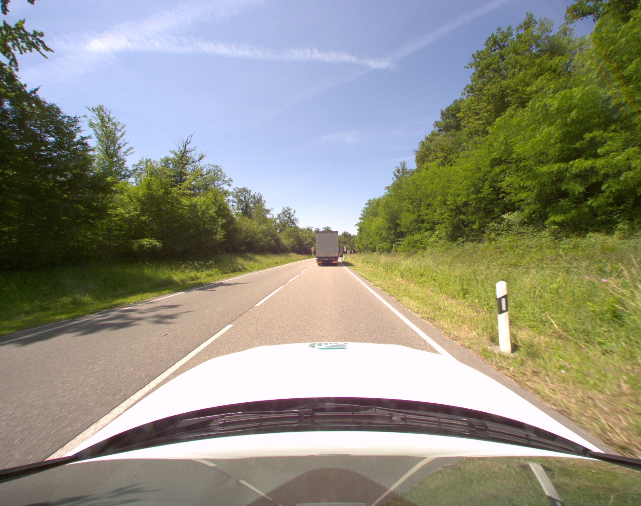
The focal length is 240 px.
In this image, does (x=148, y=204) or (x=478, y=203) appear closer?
(x=478, y=203)

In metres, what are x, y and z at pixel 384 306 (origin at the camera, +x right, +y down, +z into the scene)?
(1.63, 1.51, 6.60)

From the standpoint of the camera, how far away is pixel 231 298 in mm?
8344

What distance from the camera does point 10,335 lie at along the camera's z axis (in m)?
4.84

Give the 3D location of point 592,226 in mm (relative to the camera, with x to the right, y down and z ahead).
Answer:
(9830, -910, 8808)

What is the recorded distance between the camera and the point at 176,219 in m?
21.4

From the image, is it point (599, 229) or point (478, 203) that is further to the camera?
point (478, 203)

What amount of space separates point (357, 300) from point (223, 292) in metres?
5.66

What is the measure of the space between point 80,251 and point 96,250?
700 millimetres

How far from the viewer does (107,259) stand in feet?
44.4

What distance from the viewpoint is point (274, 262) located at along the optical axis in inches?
1466

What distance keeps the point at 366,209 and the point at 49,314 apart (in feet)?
175

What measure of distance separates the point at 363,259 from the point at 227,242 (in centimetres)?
1800

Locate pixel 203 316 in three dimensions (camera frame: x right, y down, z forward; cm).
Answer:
(-298, 159, 590)

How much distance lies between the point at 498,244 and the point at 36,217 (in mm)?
22327

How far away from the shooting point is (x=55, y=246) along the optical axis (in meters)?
9.73

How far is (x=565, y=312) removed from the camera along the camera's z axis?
450 cm

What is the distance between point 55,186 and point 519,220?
880 inches

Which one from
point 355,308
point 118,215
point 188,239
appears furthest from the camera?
point 188,239

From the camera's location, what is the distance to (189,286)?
459 inches

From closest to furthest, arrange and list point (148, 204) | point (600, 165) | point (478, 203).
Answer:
point (600, 165)
point (478, 203)
point (148, 204)

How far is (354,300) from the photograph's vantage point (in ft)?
24.8
